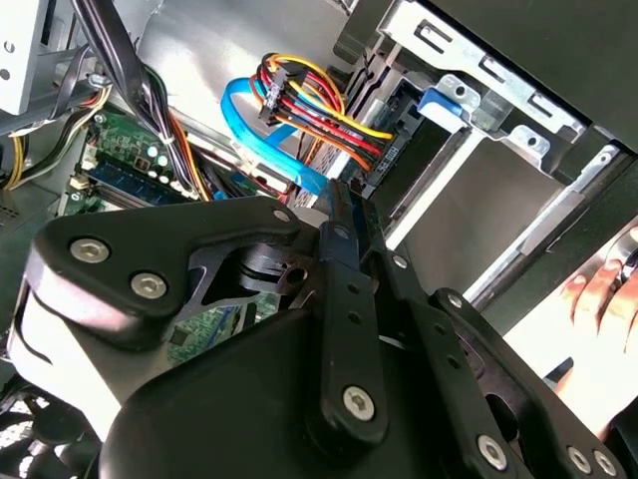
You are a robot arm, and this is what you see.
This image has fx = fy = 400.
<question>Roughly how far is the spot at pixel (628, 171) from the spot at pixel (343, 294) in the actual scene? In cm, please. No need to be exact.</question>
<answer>Around 12 cm, point to point.</answer>
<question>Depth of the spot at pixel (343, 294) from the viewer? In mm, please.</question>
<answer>That's 92 mm.</answer>
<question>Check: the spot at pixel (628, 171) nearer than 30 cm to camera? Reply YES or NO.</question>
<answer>YES</answer>
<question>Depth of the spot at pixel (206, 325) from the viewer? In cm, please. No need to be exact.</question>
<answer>Maybe 39 cm.</answer>
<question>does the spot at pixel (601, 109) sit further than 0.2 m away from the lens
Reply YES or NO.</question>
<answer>NO</answer>
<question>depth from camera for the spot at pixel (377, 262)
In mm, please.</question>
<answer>Maybe 124 mm.</answer>
